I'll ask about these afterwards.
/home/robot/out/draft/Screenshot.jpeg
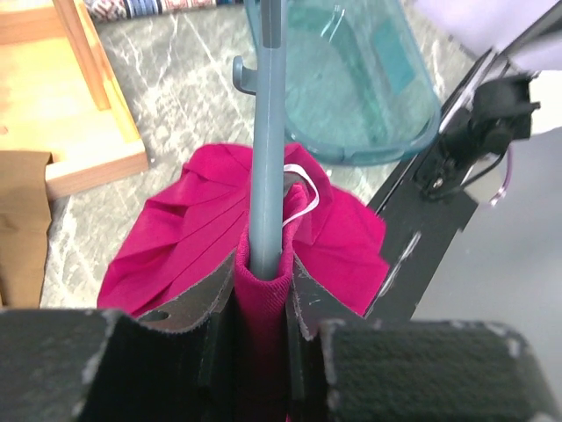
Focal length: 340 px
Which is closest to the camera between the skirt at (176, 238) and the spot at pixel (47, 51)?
skirt at (176, 238)
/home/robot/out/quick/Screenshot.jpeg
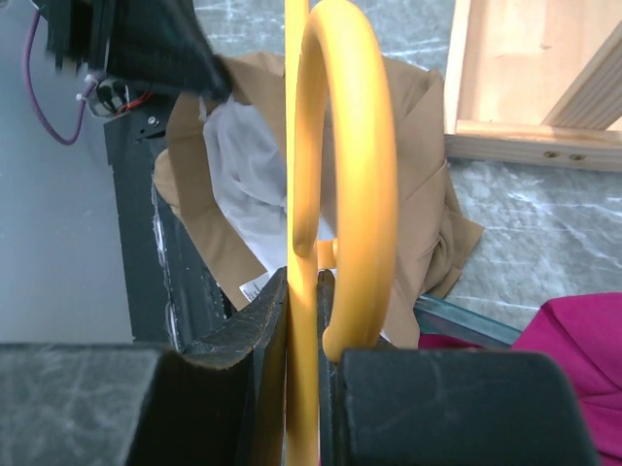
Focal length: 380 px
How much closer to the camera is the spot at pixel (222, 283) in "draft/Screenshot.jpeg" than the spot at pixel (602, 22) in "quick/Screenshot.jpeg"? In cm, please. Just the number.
30.5
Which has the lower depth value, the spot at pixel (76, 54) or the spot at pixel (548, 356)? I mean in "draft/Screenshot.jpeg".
spot at pixel (76, 54)
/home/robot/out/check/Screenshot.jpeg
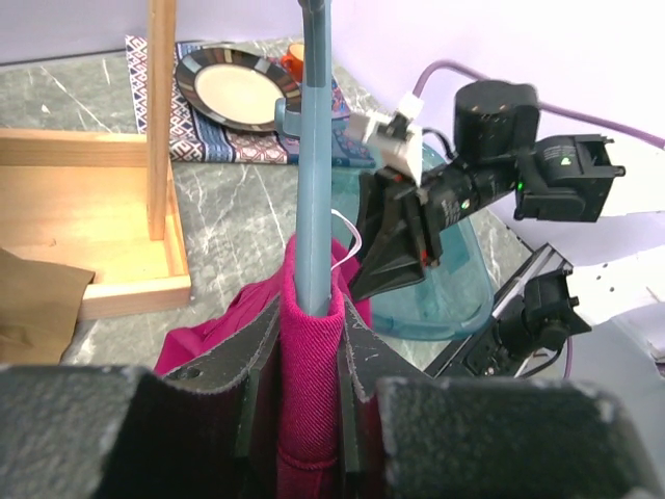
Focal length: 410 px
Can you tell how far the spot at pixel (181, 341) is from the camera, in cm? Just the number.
42.8
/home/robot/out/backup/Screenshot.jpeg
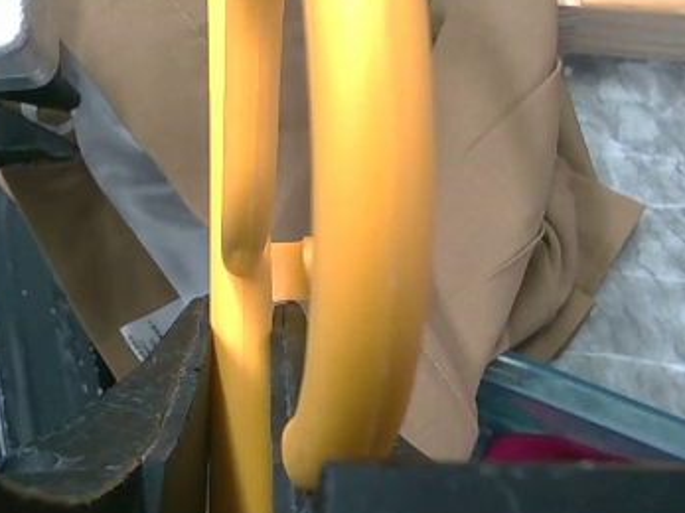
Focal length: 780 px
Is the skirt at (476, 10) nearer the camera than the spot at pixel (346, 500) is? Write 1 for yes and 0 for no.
0
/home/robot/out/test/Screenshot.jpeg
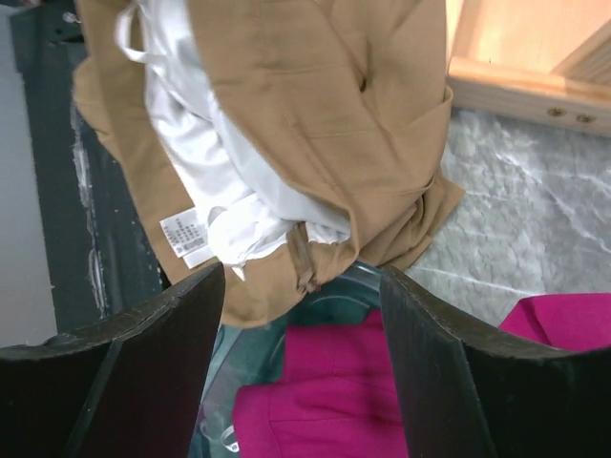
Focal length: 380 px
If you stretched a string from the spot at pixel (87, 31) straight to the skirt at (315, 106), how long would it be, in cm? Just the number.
15.5
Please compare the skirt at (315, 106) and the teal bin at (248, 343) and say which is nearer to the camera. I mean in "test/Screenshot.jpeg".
skirt
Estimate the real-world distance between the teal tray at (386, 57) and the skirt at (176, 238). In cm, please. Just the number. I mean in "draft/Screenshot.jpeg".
44.5
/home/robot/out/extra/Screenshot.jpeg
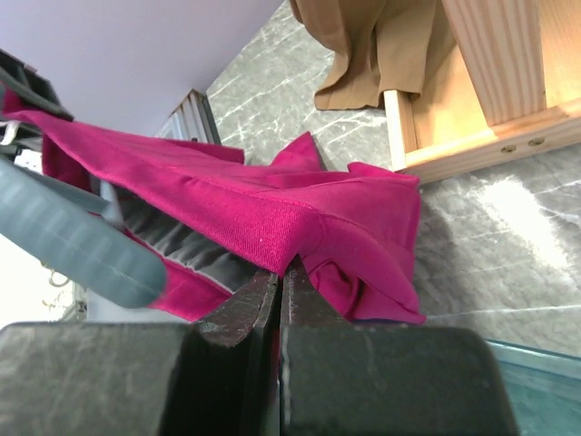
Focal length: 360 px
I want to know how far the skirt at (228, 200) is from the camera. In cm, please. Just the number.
15.3
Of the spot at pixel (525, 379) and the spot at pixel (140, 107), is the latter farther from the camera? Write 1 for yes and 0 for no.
1
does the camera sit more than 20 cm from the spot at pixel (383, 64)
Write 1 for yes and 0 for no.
1
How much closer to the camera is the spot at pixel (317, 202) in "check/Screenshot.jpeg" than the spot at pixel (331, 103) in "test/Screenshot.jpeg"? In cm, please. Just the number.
11.7
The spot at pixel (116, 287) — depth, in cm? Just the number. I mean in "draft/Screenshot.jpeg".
35.8
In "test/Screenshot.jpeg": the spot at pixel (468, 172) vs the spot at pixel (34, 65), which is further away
spot at pixel (34, 65)
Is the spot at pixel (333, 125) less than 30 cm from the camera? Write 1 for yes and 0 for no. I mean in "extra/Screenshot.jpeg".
0
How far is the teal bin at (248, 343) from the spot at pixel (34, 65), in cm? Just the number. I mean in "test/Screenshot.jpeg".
36.6
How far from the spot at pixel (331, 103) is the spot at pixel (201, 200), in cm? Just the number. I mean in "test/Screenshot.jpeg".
12.4
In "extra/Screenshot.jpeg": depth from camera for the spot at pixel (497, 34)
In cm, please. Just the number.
23.1
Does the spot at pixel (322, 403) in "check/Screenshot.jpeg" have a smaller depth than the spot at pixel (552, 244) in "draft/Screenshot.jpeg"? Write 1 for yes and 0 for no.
1
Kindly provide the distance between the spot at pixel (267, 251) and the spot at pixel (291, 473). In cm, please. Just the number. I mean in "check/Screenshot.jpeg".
48.1
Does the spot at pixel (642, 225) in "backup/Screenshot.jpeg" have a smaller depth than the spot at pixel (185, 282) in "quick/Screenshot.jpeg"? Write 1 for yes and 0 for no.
1
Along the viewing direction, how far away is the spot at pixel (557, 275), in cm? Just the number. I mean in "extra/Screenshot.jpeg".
30.9
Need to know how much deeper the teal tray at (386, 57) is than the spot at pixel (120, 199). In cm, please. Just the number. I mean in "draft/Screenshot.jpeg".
14.2
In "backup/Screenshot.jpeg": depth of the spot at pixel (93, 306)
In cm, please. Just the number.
32.4
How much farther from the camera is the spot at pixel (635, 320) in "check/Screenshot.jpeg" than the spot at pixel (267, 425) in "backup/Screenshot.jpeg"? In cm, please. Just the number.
68.0
